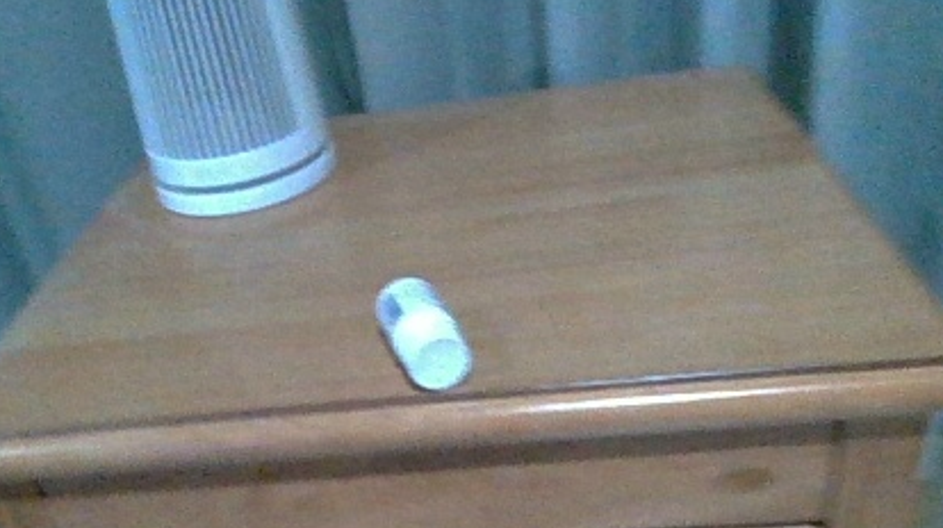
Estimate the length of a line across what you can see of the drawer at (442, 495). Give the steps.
Physical size ≈ 38.0 cm
Opposite edges: (51, 519), (827, 473)
Size in pixels = √((827 − 51)² + (519 − 473)²) = 777 px
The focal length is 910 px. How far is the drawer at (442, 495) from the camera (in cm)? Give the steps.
Depth = focal length × physical size ÷ size in pixels = 910 × 38.0 ÷ 777 = 44.5 cm
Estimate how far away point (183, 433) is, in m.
0.413
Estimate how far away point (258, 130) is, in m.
0.583
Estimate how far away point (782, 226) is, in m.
0.470
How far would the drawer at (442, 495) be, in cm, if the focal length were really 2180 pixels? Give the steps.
Depth = focal length × physical size ÷ size in pixels = 2180 × 38.0 ÷ 777 = 106.6 cm
